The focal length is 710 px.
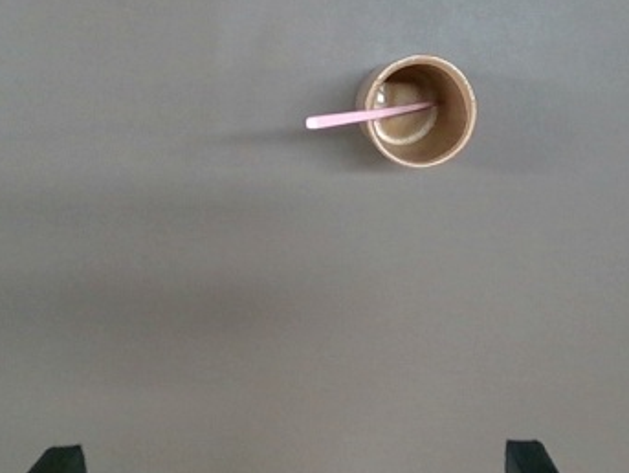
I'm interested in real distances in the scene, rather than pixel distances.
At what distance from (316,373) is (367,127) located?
24.0 centimetres

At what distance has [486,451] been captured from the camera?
688 mm

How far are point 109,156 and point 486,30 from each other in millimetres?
351

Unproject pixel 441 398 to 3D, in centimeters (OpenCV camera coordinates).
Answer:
(12.0, 15.3, 67.7)

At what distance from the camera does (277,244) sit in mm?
649

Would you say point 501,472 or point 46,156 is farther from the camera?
point 501,472

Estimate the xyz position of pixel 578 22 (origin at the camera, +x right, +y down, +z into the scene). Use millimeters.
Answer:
(230, -186, 600)

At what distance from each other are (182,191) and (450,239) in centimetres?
24.5

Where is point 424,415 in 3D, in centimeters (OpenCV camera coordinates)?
(10.5, 17.0, 68.1)

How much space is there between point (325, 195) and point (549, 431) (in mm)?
314

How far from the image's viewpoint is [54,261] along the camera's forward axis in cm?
65.6

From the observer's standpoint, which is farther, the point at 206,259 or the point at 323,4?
the point at 206,259

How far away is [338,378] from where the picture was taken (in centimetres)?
67.6

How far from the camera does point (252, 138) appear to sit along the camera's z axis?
0.629 m

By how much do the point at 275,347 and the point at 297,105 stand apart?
0.225 meters

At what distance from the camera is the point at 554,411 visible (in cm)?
67.7

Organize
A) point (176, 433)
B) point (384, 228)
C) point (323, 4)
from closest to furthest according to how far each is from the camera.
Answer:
point (323, 4)
point (384, 228)
point (176, 433)

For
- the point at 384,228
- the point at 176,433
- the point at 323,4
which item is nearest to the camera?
the point at 323,4

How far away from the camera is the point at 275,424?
2.252ft

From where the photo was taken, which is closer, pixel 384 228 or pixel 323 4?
pixel 323 4

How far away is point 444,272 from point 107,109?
0.336 metres

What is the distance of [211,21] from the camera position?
1.996 feet

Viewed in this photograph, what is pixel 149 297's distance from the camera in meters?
0.662
